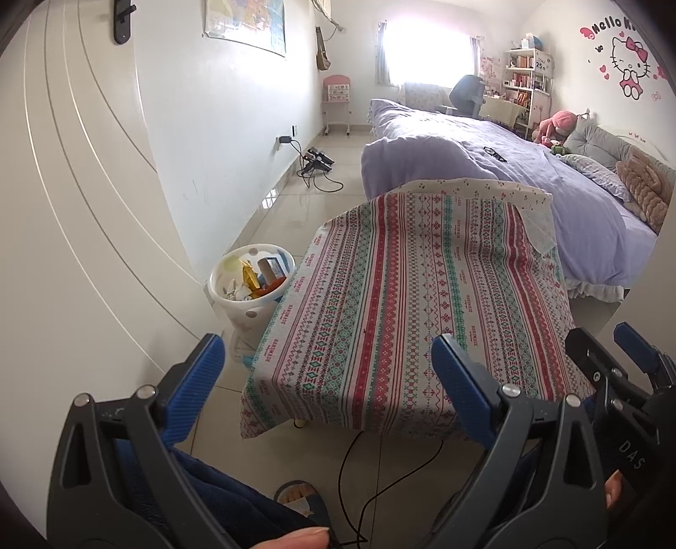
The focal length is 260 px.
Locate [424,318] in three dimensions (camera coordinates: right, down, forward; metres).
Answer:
(0.152, 0.080, 0.383)

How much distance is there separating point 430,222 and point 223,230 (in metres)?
0.706

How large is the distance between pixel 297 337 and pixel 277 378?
71 millimetres

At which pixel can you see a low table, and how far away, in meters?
(406, 296), 0.419 meters

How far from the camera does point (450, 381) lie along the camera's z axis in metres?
0.092

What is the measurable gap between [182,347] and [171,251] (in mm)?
217

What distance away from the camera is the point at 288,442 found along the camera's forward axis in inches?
19.36

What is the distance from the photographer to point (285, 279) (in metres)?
0.496

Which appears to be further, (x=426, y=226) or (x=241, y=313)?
(x=426, y=226)

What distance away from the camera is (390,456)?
457mm

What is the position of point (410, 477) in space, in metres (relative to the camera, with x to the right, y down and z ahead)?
(0.181, 0.461, 0.408)

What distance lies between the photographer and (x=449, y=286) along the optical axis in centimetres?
43.0

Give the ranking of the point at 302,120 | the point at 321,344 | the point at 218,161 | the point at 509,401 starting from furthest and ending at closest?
1. the point at 302,120
2. the point at 218,161
3. the point at 321,344
4. the point at 509,401

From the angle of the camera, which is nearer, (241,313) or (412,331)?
(412,331)

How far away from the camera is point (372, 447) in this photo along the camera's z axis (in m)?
0.479

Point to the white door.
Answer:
(85,211)

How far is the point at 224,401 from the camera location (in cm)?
56.2

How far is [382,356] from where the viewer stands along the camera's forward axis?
1.100 feet

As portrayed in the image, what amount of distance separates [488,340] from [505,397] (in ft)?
1.107

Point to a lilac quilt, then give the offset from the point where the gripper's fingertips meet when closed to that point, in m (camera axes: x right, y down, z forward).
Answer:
(507, 169), offset (0.459, -0.284, 0.380)
